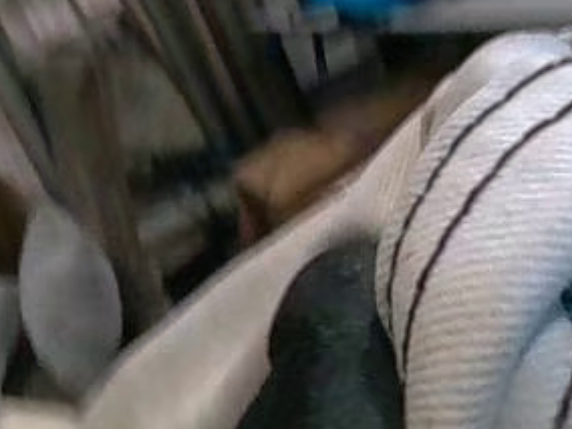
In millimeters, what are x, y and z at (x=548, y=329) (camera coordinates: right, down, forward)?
(21, 9, 62)

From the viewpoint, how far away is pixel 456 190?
0.216ft

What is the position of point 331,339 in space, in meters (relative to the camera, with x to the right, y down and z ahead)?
(0.004, 0.011, 0.068)

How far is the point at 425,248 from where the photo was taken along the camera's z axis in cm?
6.5

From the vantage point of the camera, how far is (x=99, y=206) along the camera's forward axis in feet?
3.720

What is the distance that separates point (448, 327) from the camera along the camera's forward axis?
6.1 cm

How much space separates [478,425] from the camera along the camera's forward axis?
0.195 feet

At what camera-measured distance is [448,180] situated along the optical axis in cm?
6.8

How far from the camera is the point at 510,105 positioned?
71mm

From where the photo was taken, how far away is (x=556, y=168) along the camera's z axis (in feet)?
0.205

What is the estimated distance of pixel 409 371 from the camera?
62 mm
